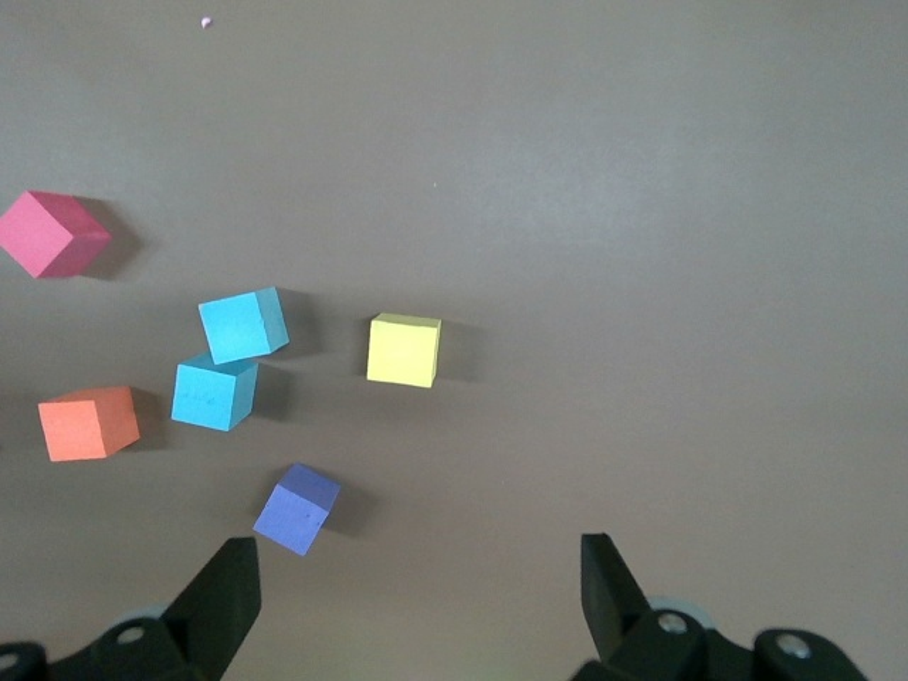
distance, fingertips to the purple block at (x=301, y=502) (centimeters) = 43.5
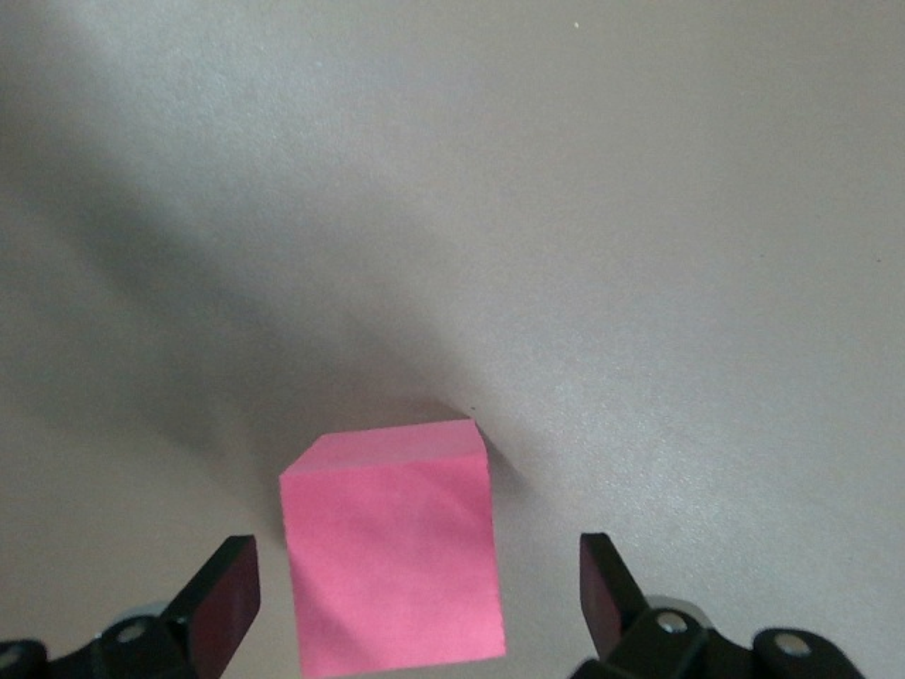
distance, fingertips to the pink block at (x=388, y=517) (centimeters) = 2.1
